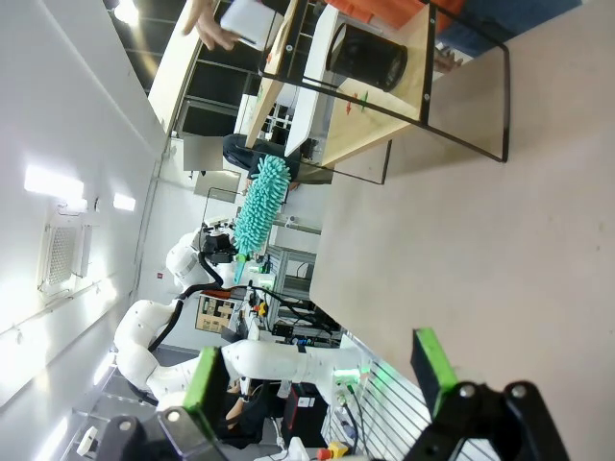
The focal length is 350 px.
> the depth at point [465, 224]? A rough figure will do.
51 centimetres
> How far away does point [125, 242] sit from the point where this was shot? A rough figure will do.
440 centimetres
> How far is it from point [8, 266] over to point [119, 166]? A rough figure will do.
217 centimetres
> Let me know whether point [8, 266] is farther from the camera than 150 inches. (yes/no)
no
